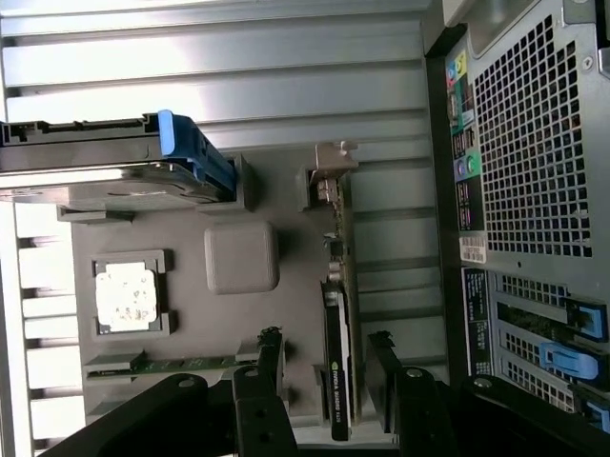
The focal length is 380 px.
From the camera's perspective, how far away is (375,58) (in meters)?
0.296

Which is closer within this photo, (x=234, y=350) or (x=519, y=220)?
(x=519, y=220)

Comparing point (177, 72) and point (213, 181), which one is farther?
point (177, 72)

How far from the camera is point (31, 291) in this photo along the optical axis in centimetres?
29.3

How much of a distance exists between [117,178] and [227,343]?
0.177m

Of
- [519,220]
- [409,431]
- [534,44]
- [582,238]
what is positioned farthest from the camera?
[519,220]

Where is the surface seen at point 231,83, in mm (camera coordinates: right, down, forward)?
(-58, -119, 295)

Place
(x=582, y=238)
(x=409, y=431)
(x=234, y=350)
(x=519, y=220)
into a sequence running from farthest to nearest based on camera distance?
(x=234, y=350)
(x=519, y=220)
(x=582, y=238)
(x=409, y=431)

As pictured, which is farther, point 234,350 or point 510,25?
point 234,350

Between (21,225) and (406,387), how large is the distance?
32.1 cm

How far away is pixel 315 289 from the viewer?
29.1cm

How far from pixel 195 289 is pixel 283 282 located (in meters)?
0.067

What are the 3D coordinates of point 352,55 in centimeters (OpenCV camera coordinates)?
(3.8, -14.1, 29.6)

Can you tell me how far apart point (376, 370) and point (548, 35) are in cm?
17.1

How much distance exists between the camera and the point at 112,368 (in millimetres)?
261

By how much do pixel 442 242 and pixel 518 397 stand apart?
199 mm

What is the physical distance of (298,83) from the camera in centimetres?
29.6

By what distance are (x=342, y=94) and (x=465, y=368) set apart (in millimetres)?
232

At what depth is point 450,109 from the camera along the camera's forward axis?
0.271m

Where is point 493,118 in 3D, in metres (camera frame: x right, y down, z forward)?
(0.113, -0.068, 0.222)

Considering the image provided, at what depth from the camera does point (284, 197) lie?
291 millimetres

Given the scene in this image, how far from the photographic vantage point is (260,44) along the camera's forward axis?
0.970 ft

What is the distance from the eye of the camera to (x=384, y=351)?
0.418 feet
